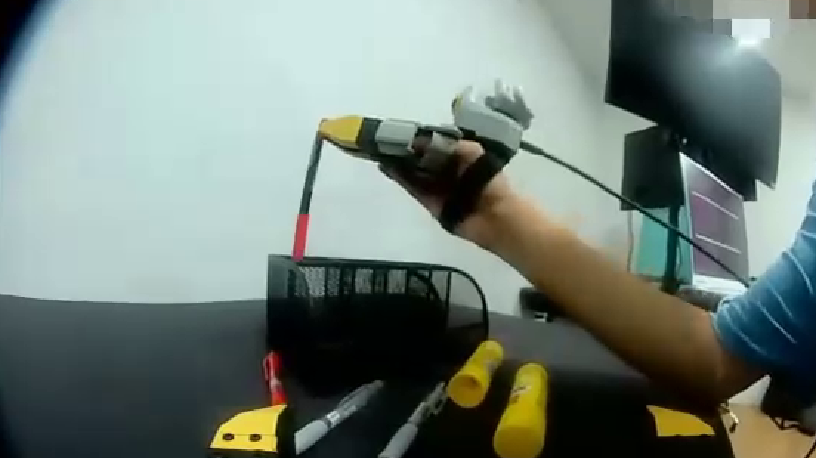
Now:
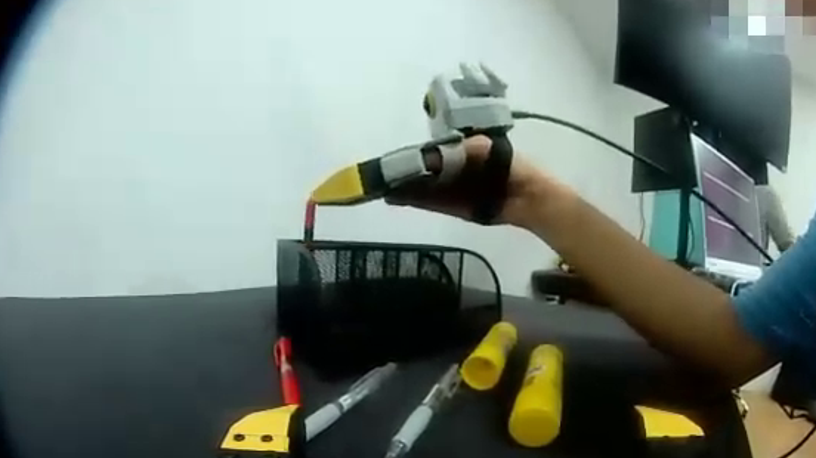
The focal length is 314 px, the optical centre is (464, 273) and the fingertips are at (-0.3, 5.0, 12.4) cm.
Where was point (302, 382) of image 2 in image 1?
[291, 398]
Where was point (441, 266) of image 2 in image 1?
[428, 284]
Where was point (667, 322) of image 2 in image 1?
[645, 341]
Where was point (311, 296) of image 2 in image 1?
[300, 308]
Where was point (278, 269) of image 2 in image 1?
[268, 283]
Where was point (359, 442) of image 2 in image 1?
out of view
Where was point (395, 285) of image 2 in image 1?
[383, 300]
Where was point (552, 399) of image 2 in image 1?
[536, 417]
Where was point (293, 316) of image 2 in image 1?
[282, 331]
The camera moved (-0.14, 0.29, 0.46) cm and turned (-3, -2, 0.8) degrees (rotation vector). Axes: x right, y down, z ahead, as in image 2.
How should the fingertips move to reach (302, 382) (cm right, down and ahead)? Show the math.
Match in image 1: (291, 398)
Lens distortion: too large to triangulate
Estimated depth ≈ 20.2 cm
Right of the camera ≈ -12.1 cm
Down from the camera ≈ 8.2 cm
Offset = (right, down, depth) − fingertips = (-12.1, 8.2, 20.2) − (-0.3, 5.0, 12.4) = (-11.8, 3.2, 7.8) cm
If I closed now, would that point be between the fingertips? no
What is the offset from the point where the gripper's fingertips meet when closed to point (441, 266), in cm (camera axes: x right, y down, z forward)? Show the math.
Match in image 1: (428, 284)
Lens distortion: small
Corrected for the turn = (428, 284) rotated by (3, 2, -0.8) degrees = (439, 268)
Parallax in x = 439 − 441 = -2 px, too small to triangulate
Estimated depth ≈ 37.8 cm
Right of the camera = (x − centre x) × depth ÷ focal length = (441 − 464) × 37.8 ÷ 314 = -2.8 cm
Down from the camera = (y − centre y) × depth ÷ focal length = (266 − 273) × 37.8 ÷ 314 = -0.8 cm
Offset = (right, down, depth) − fingertips = (-2.8, -0.8, 37.8) − (-0.3, 5.0, 12.4) = (-2.5, -5.8, 25.4) cm
If I closed now, would that point be between the fingertips? no
